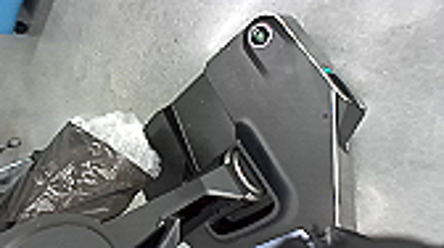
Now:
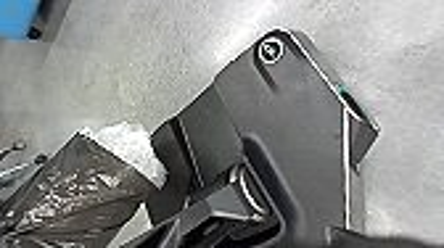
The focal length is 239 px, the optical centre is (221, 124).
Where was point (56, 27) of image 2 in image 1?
[43, 20]
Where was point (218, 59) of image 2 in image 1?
[208, 46]
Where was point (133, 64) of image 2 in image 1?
[124, 55]
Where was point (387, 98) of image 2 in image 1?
[374, 79]
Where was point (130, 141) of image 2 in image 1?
[125, 133]
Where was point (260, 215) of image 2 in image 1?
[252, 193]
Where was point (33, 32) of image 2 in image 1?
[19, 27]
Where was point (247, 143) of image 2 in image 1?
[239, 127]
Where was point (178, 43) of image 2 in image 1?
[168, 32]
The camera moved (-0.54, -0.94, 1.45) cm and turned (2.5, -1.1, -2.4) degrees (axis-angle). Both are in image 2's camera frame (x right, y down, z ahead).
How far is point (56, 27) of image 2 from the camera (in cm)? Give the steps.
Match in image 1: (43, 20)
Lens distortion: small
Without the rotation = (43, 20) rotated by (-2.5, 1.1, 2.4) degrees = (57, 27)
Parallax in x = 57 - 56 = 1 px, too small to triangulate
Depth: about 156.3 cm
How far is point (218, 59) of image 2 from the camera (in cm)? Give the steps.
Match in image 1: (208, 46)
Lens distortion: small
Without the rotation = (208, 46) rotated by (-2.5, 1.1, 2.4) degrees = (216, 57)
Parallax in x = 216 - 218 = -2 px, too small to triangulate
Depth: about 93.3 cm
